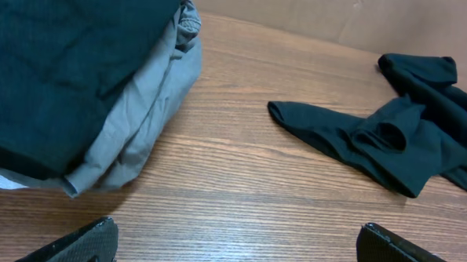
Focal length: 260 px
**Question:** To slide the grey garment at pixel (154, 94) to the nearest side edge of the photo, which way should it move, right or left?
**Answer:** Left

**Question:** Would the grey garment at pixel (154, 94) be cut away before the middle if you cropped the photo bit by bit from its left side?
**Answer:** Yes

